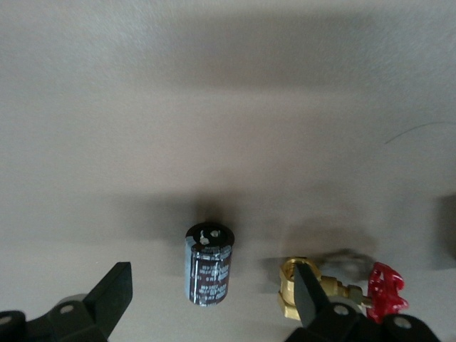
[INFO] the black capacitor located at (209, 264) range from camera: 16.3 cm
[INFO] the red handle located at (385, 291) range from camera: 16.0 cm
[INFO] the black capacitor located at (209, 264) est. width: 2.8 cm
